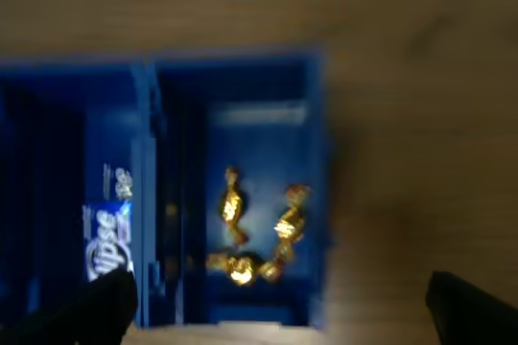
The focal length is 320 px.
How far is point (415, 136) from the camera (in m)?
0.249
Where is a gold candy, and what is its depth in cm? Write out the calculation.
Location: (230, 206)
Opposite edges: (227, 168), (235, 243)
Size in pixels = sqrt((235 - 227)**2 + (243 - 168)**2) = 75 px
Physical size ~ 5.9 cm
Distance = focal length * physical size / size in pixels = 320 * 5.9 / 75 = 25.2 cm
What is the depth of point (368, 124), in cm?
25.1
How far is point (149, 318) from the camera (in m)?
0.171
